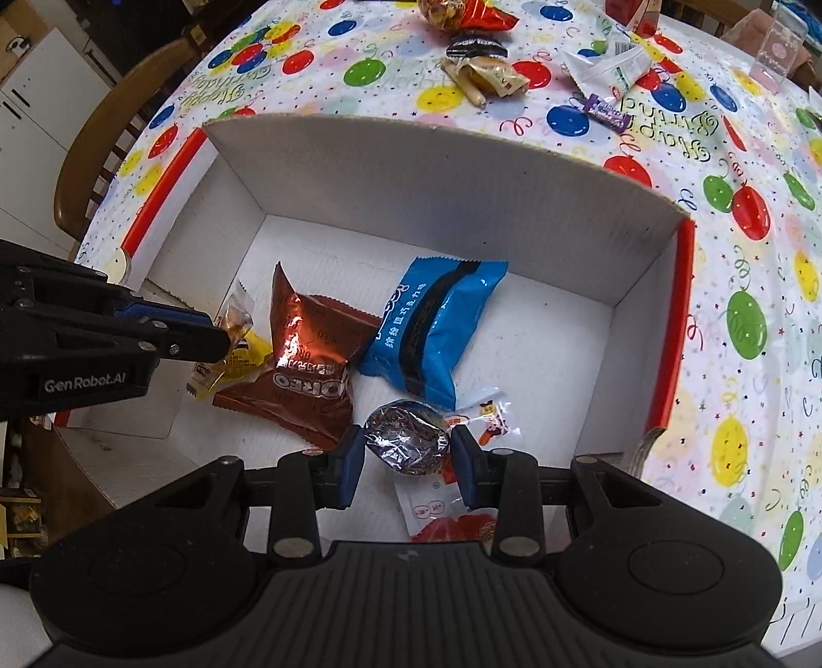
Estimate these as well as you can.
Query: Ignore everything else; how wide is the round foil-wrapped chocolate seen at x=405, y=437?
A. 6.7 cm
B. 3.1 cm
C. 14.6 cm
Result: B. 3.1 cm
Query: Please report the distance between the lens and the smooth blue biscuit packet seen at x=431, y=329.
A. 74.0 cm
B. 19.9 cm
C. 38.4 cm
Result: B. 19.9 cm
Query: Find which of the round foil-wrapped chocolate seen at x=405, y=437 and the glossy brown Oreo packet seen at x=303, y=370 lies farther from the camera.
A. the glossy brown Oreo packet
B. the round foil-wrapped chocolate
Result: A. the glossy brown Oreo packet
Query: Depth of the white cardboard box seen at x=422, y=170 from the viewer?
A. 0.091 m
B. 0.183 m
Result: B. 0.183 m
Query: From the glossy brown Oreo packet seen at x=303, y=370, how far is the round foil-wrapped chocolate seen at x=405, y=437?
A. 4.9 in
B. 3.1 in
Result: B. 3.1 in
